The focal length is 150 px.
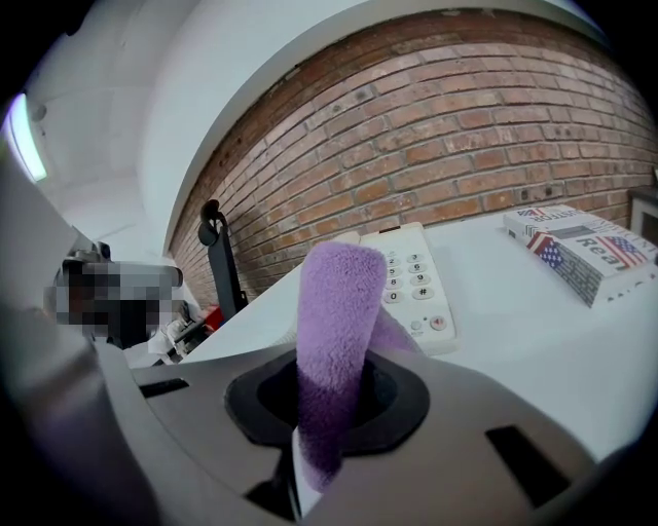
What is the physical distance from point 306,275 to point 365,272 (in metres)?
0.027

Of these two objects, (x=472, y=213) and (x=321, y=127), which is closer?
(x=472, y=213)

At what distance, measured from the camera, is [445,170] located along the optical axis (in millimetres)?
335

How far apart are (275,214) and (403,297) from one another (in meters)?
0.634

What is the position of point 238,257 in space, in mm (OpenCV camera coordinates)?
(-591, -23, 897)

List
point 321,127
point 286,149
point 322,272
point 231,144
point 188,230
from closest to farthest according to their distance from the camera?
point 322,272, point 321,127, point 286,149, point 231,144, point 188,230

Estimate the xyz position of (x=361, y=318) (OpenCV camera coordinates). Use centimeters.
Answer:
(1.3, 2.5, 6.4)

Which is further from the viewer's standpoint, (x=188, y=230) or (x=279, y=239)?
(x=188, y=230)

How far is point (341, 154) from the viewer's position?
17.03 inches

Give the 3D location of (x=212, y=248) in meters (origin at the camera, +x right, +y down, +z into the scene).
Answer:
(-0.624, -0.068, 0.696)

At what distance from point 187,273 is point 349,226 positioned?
2.378 metres

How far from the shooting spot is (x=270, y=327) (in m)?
0.244

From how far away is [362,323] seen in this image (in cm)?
6.3

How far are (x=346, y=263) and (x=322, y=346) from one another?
0.122 feet

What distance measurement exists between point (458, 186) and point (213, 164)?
1137 millimetres

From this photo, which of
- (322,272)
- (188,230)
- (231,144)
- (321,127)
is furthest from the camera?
(188,230)

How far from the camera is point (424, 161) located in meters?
0.351

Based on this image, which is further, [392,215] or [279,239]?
[279,239]

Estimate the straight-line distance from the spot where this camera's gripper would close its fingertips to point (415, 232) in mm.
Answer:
198

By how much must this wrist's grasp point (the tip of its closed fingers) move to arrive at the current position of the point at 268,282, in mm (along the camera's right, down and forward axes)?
(-354, 69, 749)

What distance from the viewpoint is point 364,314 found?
0.211ft

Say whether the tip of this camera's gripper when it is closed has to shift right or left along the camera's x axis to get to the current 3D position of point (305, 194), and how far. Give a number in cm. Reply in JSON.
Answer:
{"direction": "left", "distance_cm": 8.7}

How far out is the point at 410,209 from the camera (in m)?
0.421

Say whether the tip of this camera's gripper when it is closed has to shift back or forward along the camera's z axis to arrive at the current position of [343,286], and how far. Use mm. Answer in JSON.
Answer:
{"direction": "back", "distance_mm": 41}

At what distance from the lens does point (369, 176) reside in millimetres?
430

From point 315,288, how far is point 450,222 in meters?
0.495

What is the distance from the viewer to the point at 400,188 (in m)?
0.409
